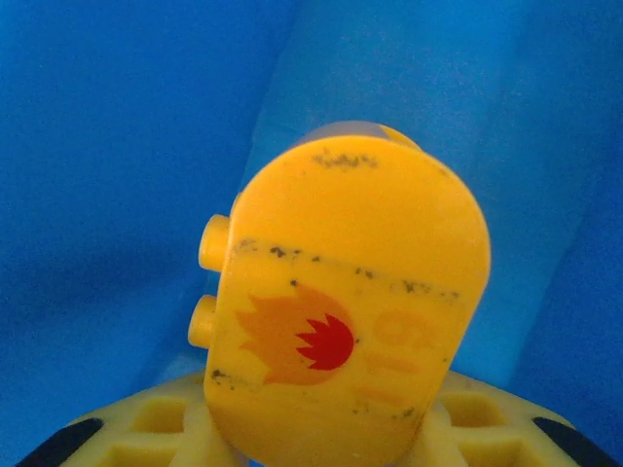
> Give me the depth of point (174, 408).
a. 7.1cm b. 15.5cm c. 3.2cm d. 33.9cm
a
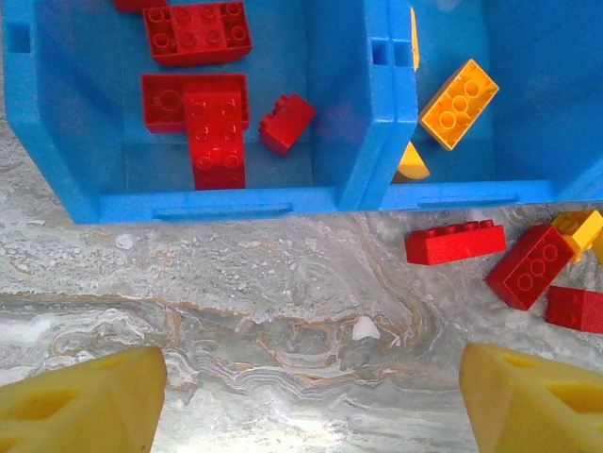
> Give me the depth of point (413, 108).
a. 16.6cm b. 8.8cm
a
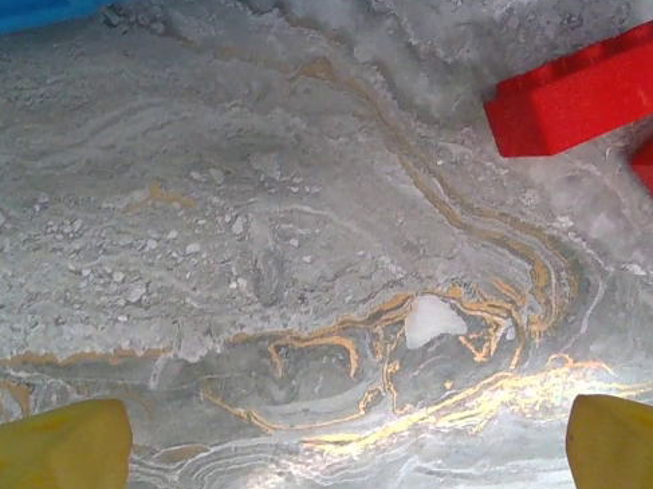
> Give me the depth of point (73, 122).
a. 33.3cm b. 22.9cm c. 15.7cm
c
